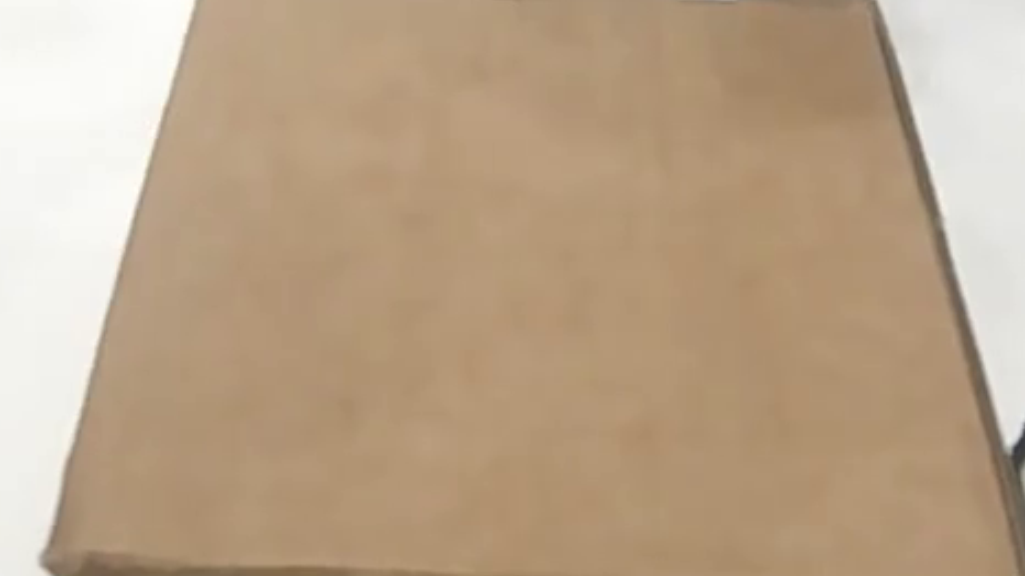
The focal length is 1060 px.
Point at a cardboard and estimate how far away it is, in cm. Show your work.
Location: (542, 425)
Edge pixels: (106, 322), (978, 371)
Size in the image = √((978 - 106)² + (371 - 322)²) = 873 px
Real size ≈ 7.7 cm
Distance from the camera = focal length · real size / size in the image = 1060 · 7.7 / 873 = 9.3 cm
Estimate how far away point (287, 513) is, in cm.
8.3
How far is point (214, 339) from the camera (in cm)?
8.9
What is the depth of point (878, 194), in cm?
10.3
